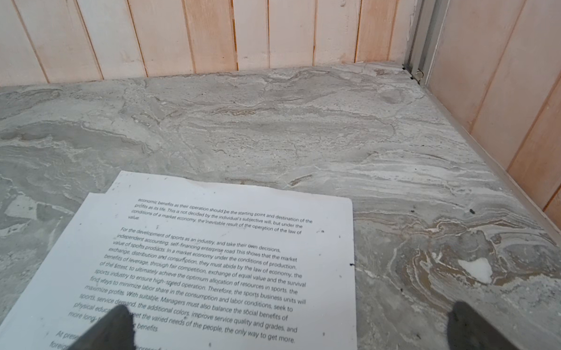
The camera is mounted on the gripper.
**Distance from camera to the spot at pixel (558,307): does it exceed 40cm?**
no

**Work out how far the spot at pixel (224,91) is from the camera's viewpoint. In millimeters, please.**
403mm

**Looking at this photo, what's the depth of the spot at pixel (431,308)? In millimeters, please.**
207mm

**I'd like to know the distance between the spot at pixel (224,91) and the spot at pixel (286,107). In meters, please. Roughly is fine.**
0.09m

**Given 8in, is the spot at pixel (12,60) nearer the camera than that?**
no

